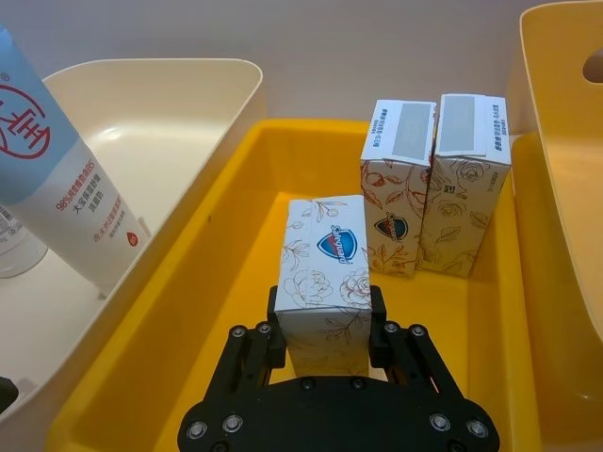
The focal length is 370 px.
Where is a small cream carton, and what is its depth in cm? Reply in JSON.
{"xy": [472, 155], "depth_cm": 17.9}
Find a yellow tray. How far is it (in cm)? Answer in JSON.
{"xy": [128, 405], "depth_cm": 17.3}
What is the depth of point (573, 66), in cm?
28.5
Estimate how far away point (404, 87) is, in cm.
35.3
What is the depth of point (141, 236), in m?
0.261
